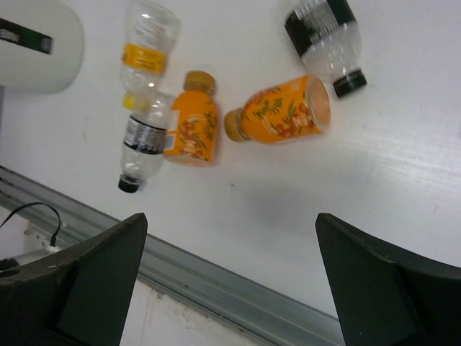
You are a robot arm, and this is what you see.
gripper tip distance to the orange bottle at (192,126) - 208 mm
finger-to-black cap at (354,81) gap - 220 mm
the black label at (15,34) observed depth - 388 mm
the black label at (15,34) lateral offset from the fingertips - 297 mm left
